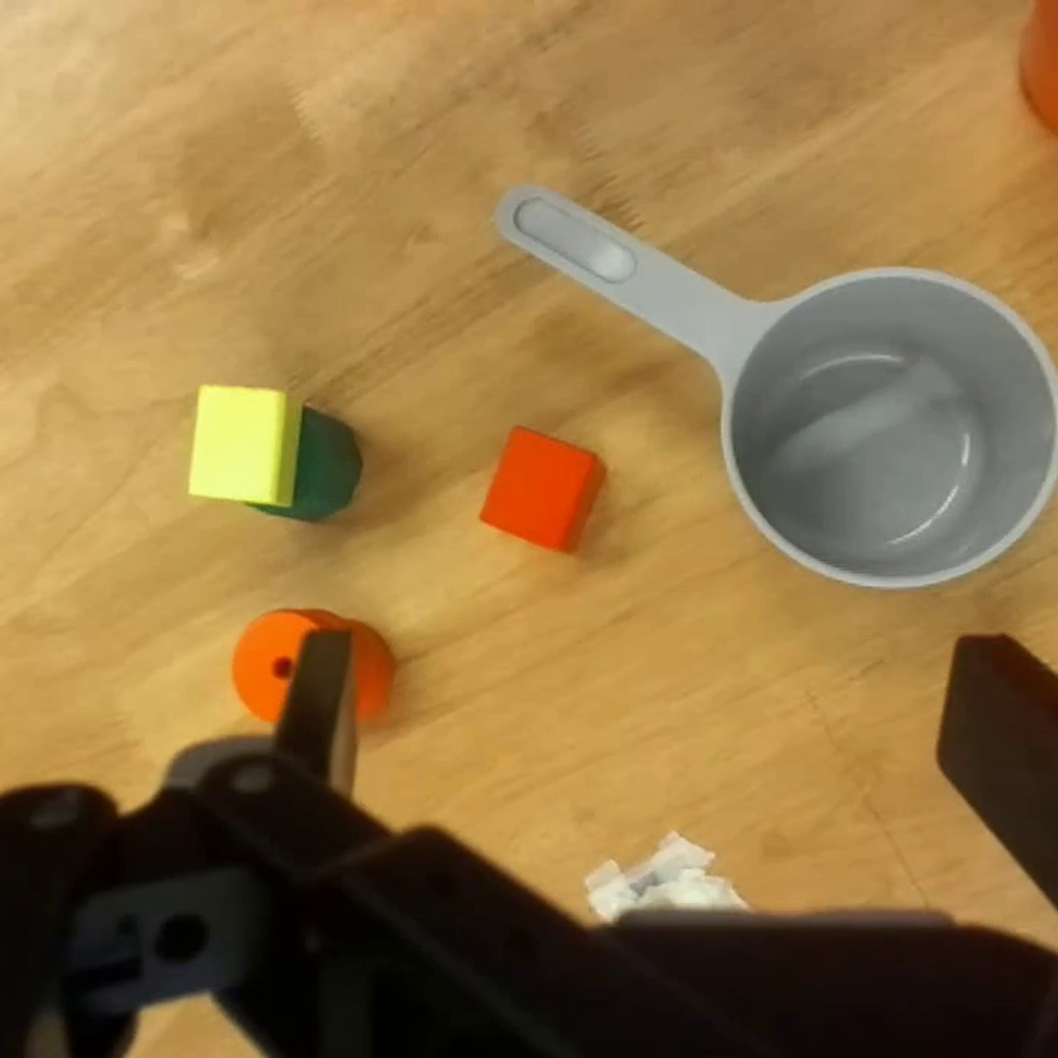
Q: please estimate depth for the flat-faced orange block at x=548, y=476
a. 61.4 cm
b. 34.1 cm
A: b
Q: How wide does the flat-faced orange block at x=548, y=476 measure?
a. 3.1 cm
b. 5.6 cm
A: a
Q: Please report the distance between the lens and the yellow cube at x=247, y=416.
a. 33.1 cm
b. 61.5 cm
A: a
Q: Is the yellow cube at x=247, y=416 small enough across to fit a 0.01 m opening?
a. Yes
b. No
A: b
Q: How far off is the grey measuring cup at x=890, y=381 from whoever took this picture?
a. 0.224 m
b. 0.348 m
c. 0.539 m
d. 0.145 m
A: b
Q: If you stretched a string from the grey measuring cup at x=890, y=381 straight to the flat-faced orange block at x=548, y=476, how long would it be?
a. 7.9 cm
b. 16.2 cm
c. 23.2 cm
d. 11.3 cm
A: d
